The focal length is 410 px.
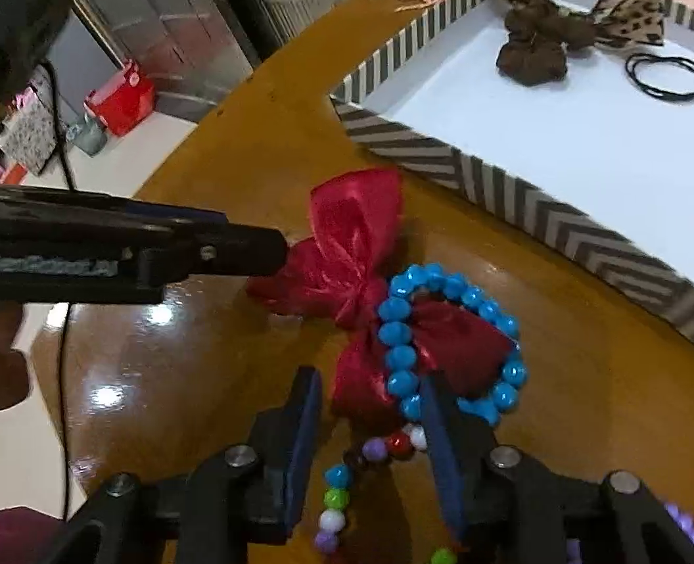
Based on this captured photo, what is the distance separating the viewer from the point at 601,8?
0.583 feet

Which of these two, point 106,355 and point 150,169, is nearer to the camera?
point 106,355

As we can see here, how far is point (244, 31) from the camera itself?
1.143 meters

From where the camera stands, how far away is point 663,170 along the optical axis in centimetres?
15.1

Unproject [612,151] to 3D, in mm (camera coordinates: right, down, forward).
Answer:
(135, -67, 166)

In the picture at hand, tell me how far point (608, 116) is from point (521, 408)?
165 mm

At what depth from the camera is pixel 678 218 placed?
0.140 m

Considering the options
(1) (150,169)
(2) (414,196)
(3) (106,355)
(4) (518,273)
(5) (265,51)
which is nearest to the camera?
(4) (518,273)

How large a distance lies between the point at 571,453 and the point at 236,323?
16.2cm

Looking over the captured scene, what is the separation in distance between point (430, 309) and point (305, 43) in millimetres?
278

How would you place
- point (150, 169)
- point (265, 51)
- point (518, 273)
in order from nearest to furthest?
1. point (518, 273)
2. point (265, 51)
3. point (150, 169)

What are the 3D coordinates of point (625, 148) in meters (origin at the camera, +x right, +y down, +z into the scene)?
(0.144, -0.069, 0.164)

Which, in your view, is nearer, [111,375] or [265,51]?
[111,375]

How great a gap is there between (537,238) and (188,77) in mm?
2111

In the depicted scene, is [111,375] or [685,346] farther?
[111,375]

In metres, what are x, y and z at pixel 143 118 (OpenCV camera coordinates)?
(-1.291, -1.016, 2.156)

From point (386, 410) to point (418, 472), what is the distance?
0.029 m

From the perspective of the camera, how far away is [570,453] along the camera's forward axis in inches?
4.81

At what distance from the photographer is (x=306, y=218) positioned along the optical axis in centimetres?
21.1

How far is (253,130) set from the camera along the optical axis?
0.874ft

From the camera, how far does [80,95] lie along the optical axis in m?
2.129

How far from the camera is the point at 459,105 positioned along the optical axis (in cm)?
21.0

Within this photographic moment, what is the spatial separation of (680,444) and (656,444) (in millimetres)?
12
